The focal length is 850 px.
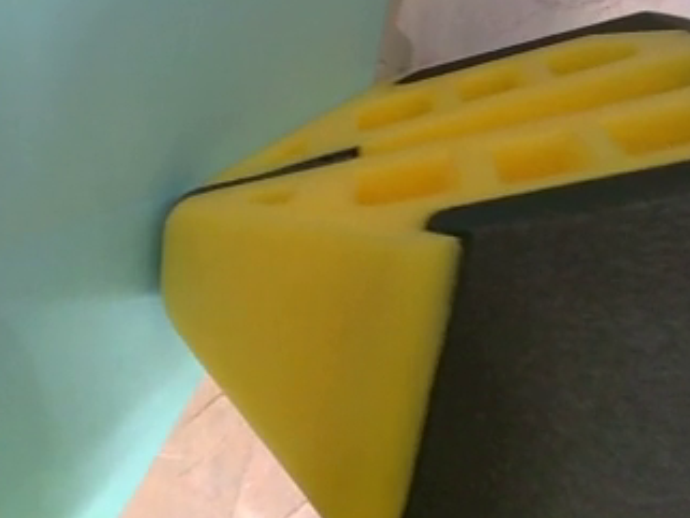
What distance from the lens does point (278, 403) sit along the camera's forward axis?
0.278 feet

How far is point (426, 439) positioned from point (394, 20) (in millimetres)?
63

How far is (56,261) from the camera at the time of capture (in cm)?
8.6

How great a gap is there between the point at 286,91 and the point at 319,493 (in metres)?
0.05

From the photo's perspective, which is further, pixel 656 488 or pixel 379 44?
pixel 379 44

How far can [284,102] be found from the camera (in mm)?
104

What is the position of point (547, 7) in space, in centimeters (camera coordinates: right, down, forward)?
(3.4, -4.3, 14.9)

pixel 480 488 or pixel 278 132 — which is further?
pixel 278 132

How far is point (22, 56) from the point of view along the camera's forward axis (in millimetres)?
73

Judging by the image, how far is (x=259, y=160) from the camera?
0.10 metres

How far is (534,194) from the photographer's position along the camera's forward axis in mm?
71

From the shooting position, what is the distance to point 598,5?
0.537 ft

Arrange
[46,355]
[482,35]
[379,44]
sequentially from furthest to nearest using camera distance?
[482,35] > [379,44] > [46,355]

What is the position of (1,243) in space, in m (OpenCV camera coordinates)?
(-0.034, -0.001, 0.080)

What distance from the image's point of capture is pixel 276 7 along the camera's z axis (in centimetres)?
9.7

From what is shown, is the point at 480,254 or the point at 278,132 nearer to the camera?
the point at 480,254

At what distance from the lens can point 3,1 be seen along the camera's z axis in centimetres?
7.0

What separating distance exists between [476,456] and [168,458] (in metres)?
0.05

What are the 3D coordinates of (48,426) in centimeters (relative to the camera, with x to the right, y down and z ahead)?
(-3.4, 1.9, 9.5)

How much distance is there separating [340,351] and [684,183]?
0.03m

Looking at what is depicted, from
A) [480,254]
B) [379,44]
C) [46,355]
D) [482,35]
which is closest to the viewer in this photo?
[480,254]
